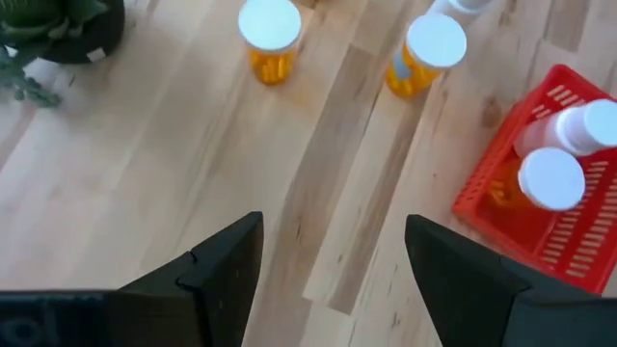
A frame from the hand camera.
how far till the fingertips are even with the basket near <526, 227>
In centimetres, please. Number only.
Answer: 15.3
Please say whether the basket near <526, 227> lies to the right of the robot's hand.
Answer: Yes.
